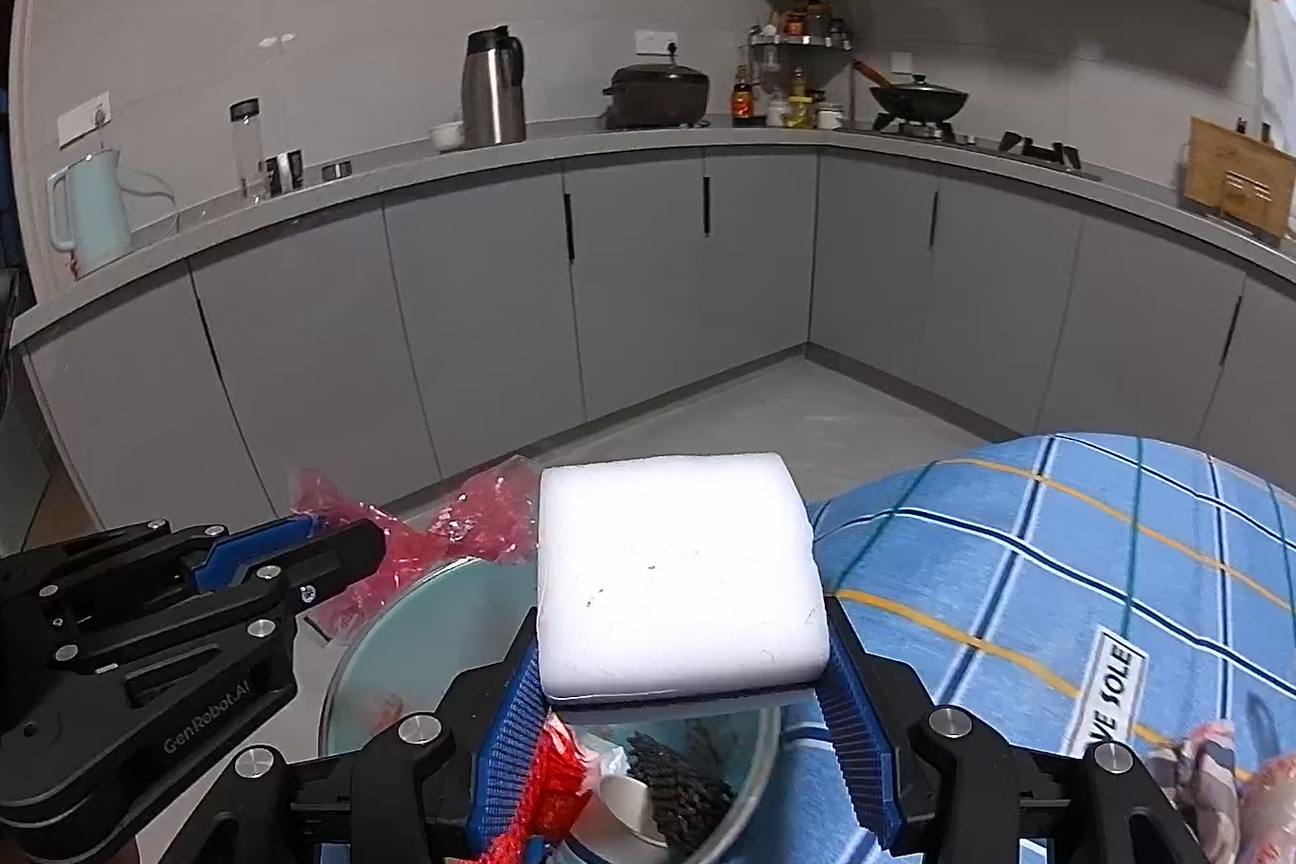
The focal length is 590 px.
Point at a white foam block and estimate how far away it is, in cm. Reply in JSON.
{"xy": [676, 572], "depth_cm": 11.1}
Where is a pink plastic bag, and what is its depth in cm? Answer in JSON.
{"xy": [486, 520], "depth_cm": 23.2}
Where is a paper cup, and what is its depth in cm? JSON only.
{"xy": [613, 845], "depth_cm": 28.9}
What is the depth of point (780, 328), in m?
1.776
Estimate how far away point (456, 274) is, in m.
1.075
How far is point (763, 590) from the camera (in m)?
0.109
